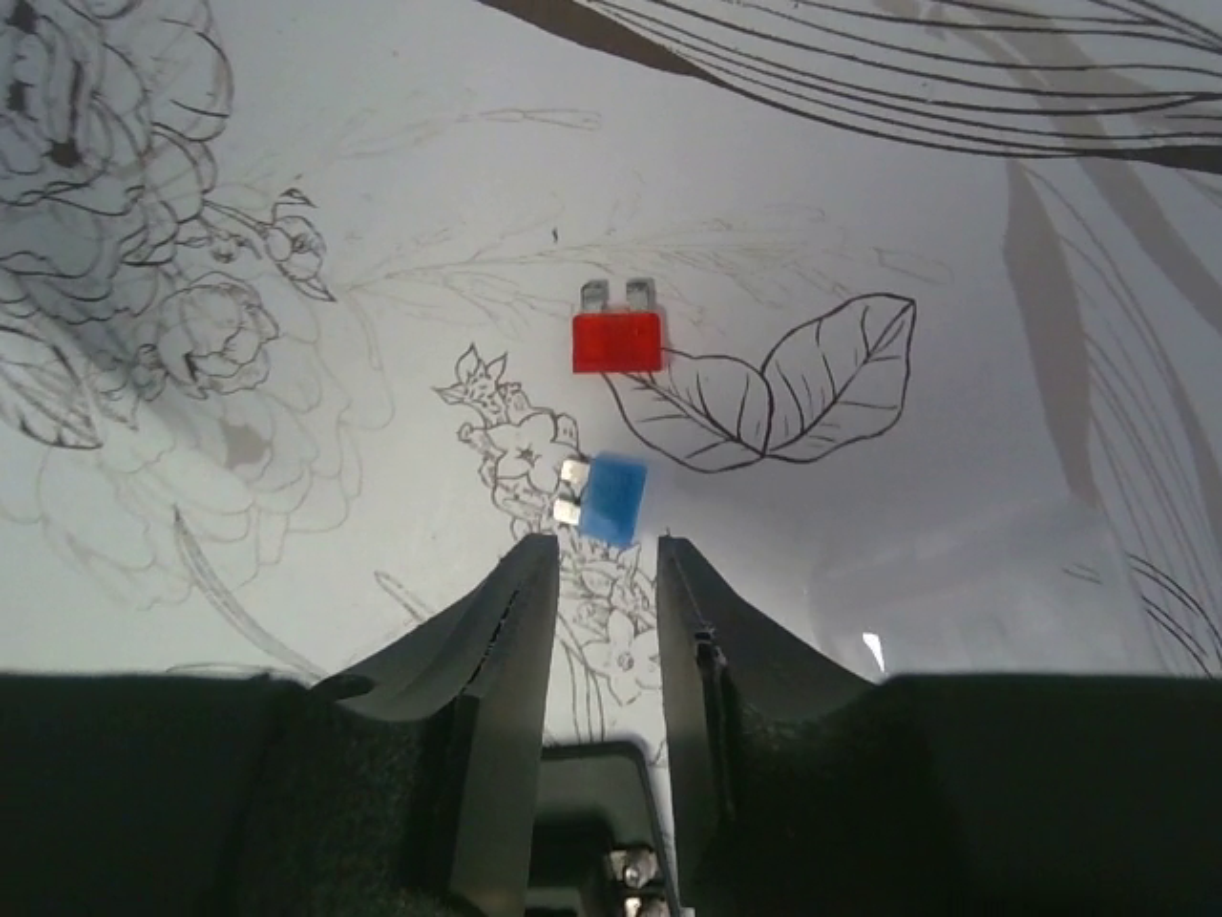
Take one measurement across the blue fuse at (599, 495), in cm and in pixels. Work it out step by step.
Actual span: about 2.0 cm
Endpoints: (590, 538), (608, 454)
Span in pixels = sqrt((608 - 590)^2 + (538 - 454)^2) = 86 px
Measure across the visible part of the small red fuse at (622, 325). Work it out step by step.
Actual span: about 1.9 cm
Endpoints: (573, 325), (661, 325)
Span in pixels = 661 - 573 = 88 px
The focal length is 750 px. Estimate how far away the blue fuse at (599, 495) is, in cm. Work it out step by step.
Distance = focal length * actual span / span in pixels = 750 * 2.0 / 86 = 17.4 cm
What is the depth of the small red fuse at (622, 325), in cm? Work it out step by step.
Distance = focal length * actual span / span in pixels = 750 * 1.9 / 88 = 16.2 cm
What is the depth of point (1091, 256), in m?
0.143
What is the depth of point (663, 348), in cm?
16.0
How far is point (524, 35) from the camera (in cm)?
15.0
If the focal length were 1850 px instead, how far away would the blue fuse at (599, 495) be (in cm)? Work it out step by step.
Distance = focal length * actual span / span in pixels = 1850 * 2.0 / 86 = 43.0 cm
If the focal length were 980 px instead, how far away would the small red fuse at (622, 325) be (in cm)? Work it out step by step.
Distance = focal length * actual span / span in pixels = 980 * 1.9 / 88 = 21.2 cm
